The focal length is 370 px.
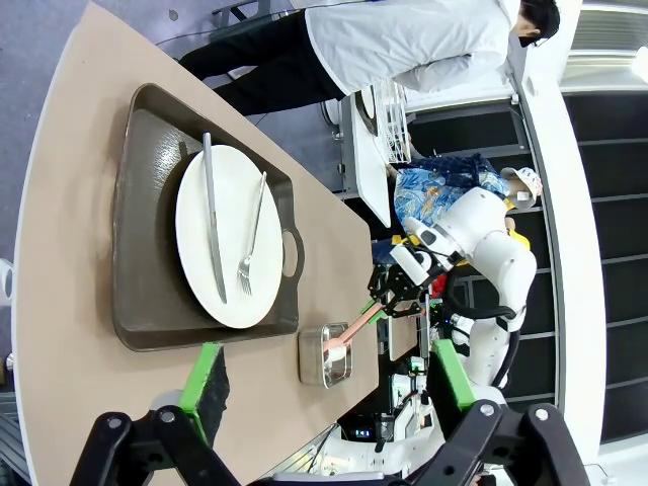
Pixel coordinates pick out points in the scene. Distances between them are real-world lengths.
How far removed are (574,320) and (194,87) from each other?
455.4 cm

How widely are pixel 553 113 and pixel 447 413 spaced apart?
17.056 feet

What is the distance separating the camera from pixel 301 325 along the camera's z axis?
71.6 cm

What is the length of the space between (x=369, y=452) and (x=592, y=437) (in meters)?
4.137

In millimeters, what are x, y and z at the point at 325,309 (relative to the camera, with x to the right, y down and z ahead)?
(7, 140, 839)

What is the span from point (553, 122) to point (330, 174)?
126.97 inches

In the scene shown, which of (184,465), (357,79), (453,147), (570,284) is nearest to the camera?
(184,465)

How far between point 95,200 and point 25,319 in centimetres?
13.4

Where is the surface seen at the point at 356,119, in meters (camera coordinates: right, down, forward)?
(0.137, -0.514, 1.410)

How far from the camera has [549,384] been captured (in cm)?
387.7

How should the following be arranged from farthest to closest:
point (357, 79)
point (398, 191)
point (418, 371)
point (418, 371) > point (398, 191) > point (357, 79)

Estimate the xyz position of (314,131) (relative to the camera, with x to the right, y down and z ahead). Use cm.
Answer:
(-6.6, -94.6, 287.2)

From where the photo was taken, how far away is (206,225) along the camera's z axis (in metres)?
0.453

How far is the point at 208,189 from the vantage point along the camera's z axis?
0.455m

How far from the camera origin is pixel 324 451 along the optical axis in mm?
1057

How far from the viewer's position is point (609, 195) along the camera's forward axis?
3530 mm

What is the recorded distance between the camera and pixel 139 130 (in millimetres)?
367

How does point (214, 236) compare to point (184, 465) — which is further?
point (214, 236)

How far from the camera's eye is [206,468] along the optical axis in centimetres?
7.7

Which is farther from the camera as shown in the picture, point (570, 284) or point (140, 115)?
point (570, 284)

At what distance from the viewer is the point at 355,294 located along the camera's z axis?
108.6cm

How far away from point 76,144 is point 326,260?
659mm

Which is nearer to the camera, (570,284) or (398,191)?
(398,191)
